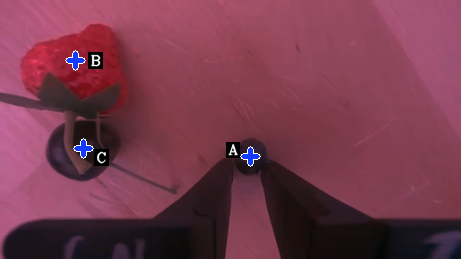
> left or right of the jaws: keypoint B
Left, I think.
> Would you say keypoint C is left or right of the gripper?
From what I can see, left.
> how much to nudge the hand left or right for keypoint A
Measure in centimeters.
0.2 cm left to line up with keypoint A.
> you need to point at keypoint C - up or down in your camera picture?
Up, toward keypoint C.
